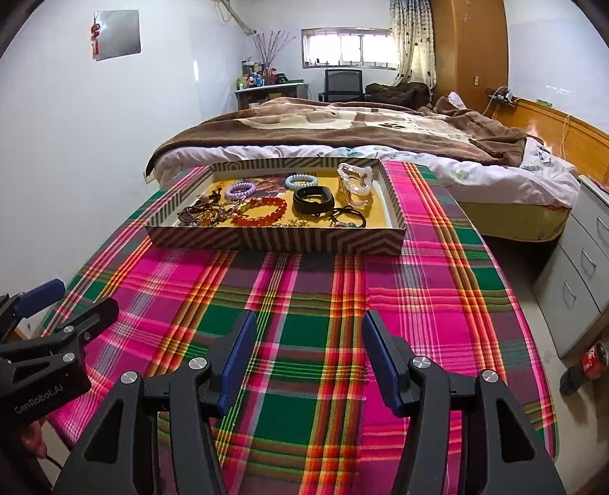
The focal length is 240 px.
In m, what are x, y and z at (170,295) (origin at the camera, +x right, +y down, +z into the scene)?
(-0.141, 0.050, 0.227)

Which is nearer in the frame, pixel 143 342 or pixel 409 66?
pixel 143 342

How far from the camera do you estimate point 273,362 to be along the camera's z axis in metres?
0.17

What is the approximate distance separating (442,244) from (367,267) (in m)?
0.11

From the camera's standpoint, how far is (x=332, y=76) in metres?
2.30

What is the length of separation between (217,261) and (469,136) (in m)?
1.49

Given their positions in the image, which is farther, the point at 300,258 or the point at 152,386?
the point at 300,258

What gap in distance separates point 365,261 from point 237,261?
13.9 centimetres

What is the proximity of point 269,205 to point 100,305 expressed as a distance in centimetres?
26.9

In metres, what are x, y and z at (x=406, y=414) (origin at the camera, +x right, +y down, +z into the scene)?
(0.033, 0.054, 0.060)

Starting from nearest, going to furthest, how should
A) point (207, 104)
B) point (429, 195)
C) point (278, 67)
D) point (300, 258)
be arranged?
point (300, 258)
point (429, 195)
point (207, 104)
point (278, 67)

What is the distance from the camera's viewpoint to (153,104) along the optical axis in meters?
1.29

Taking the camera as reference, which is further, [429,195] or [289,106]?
[289,106]

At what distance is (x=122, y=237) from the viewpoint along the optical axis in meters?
0.33

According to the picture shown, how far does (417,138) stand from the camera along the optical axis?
2.928 feet

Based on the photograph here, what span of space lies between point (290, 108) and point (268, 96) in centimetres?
151.7

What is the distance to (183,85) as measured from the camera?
5.001ft

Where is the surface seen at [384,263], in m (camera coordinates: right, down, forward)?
(0.083, 0.017, 0.246)

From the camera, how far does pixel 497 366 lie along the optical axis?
136 millimetres

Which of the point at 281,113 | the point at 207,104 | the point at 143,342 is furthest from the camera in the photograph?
the point at 207,104

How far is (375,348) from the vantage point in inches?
3.60

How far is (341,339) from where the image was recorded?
7.12 inches

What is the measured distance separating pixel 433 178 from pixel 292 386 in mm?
444
